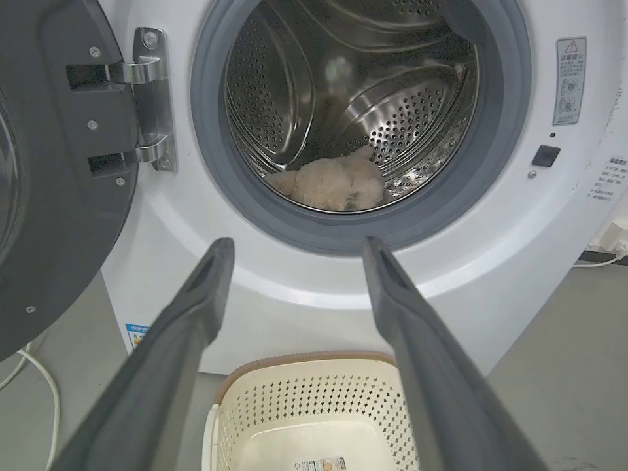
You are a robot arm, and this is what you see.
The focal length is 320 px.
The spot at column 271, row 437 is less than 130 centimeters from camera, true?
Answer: yes
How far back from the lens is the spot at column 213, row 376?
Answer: 58.0 centimeters
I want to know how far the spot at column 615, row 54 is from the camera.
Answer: 26.9 centimeters
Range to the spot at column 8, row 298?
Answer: 27.8 centimeters
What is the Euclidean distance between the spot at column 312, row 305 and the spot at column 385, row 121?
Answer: 45.9 centimeters
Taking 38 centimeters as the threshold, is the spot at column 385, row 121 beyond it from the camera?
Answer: yes
